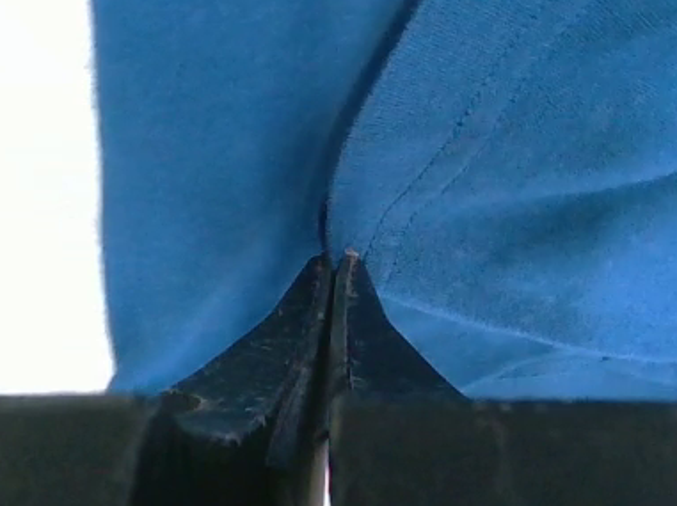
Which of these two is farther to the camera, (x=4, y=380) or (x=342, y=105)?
(x=4, y=380)

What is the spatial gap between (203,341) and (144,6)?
8.7 cm

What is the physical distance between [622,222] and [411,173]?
0.05 meters

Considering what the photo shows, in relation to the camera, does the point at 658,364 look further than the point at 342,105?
Yes

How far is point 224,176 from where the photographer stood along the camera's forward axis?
0.487 feet

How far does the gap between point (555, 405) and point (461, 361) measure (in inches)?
6.31

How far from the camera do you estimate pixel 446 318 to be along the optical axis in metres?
0.17

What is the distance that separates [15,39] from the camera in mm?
133

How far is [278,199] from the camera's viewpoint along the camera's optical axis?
153mm

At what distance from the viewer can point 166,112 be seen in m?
0.14

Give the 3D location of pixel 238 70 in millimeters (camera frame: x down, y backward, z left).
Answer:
(-36, -134, 19)

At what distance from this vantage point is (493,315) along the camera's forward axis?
17.2cm

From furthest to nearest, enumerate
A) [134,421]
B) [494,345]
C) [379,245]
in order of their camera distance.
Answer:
[494,345], [379,245], [134,421]

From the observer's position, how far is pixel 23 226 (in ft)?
0.53

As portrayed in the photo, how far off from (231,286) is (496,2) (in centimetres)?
8.8

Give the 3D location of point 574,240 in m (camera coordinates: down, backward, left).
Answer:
(-0.003, -0.161, -0.055)

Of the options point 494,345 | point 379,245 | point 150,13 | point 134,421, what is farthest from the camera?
point 494,345

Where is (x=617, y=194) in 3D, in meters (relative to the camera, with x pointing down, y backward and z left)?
(-0.013, -0.154, -0.063)

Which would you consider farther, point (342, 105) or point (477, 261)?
point (477, 261)

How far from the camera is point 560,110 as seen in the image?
13.8 cm

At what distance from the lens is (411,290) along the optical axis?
16.5cm

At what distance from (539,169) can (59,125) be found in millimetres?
101

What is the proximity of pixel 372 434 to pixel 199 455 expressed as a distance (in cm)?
1.6
